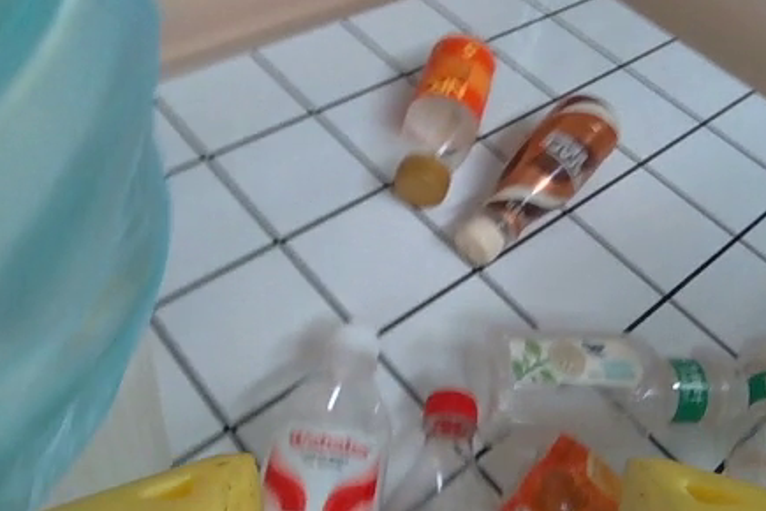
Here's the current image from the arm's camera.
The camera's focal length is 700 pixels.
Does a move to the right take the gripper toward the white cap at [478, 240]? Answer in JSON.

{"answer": true}

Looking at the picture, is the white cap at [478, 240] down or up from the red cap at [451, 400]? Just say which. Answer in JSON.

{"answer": "up"}

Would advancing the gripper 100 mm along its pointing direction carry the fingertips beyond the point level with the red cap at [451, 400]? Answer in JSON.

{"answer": false}

